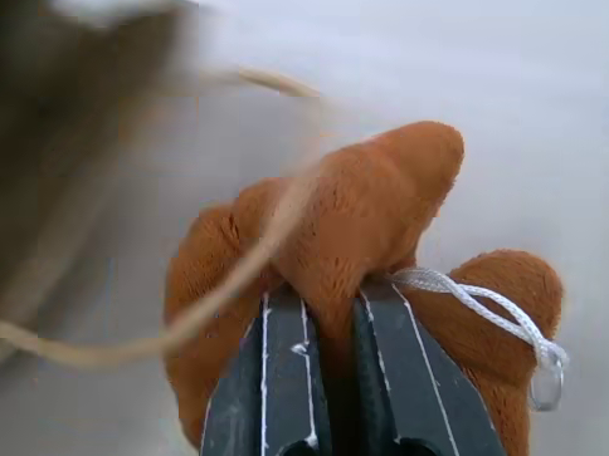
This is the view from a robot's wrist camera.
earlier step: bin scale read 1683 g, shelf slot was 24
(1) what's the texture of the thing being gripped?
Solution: soft and fuzzy
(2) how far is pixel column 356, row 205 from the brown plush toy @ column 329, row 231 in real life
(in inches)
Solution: 0.3 inches
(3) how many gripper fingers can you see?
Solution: two
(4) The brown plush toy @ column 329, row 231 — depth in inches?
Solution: 3.4 inches
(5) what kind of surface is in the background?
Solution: it's a plain, pale grey-white surface.
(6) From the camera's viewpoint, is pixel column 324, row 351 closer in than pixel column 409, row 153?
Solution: yes
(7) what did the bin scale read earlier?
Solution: 1683 g
